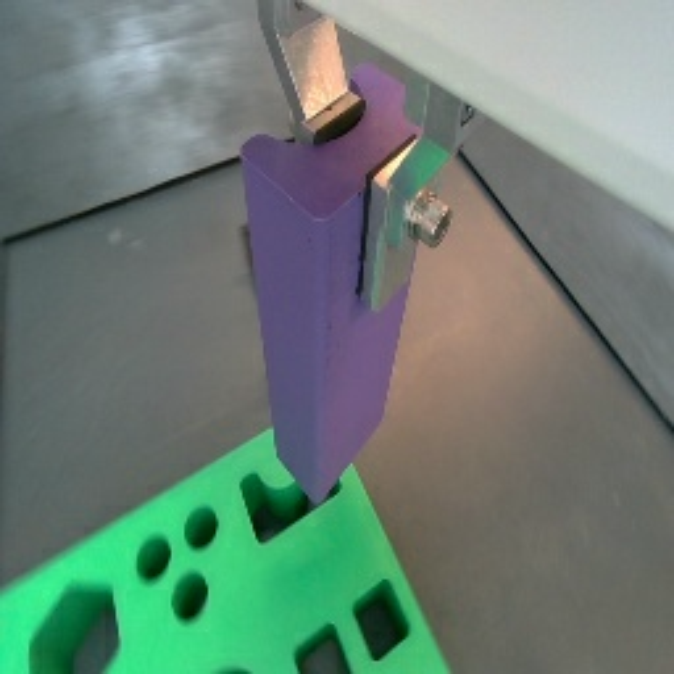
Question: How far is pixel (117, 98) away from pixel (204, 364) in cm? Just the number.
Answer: 27.7

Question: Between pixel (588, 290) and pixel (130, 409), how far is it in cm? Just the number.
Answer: 44.6

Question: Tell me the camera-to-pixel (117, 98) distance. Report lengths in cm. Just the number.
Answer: 47.6

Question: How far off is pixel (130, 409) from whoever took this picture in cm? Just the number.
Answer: 36.7

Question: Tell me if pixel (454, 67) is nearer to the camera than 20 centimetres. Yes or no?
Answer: yes

